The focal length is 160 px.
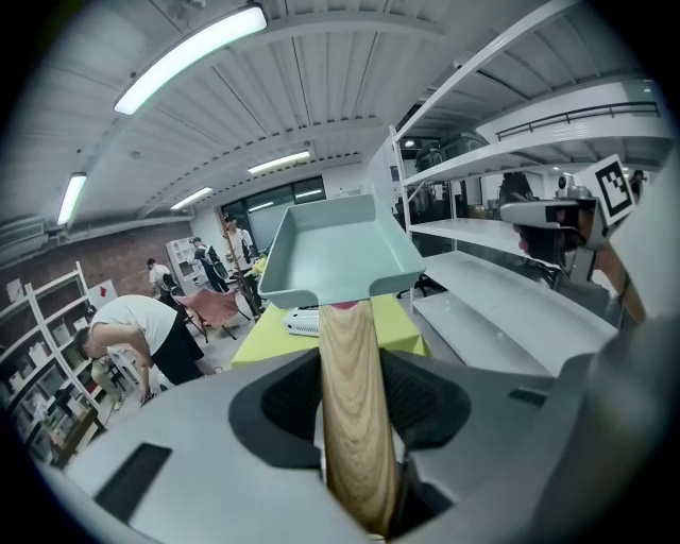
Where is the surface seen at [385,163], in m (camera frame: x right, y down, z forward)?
(1.246, -3.168, 4.092)

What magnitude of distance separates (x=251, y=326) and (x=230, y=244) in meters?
1.33

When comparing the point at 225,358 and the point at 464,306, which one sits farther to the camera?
the point at 225,358

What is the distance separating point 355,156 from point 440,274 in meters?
4.31

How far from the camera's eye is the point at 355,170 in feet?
13.63

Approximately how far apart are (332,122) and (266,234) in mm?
3758

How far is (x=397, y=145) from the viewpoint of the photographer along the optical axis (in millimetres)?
1209

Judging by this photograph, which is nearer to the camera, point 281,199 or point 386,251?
point 386,251

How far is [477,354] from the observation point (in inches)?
35.92

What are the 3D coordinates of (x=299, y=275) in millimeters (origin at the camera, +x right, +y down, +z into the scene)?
(-42, 4, 151)

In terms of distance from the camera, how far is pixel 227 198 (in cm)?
404.3

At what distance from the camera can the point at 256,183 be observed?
4022 mm

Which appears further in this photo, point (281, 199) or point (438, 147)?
point (281, 199)

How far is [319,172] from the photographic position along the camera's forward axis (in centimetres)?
410.5

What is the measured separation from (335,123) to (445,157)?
7.454 feet

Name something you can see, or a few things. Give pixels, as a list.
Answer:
- wooden handle (352,372)

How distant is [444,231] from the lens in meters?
0.97

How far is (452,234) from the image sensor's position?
90.3cm
